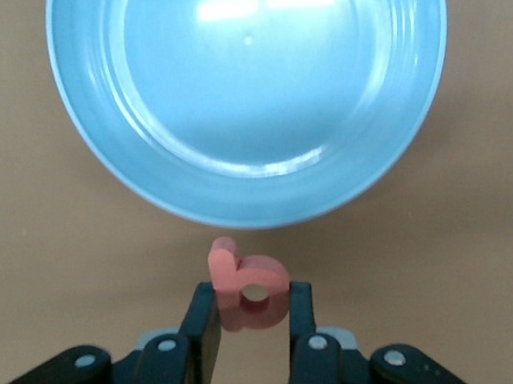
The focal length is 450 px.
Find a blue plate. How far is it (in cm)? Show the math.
Pixel: (247, 2)
Endpoints: (49, 41), (443, 41)
Span in the image = 443 - 49 = 394 px
Real span ≈ 19.4 cm
Depth = focal length · real span / span in the image = 450 · 19.4 / 394 = 22.2 cm
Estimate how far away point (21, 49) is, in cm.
25.0
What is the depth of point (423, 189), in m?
0.254
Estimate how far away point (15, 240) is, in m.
0.272
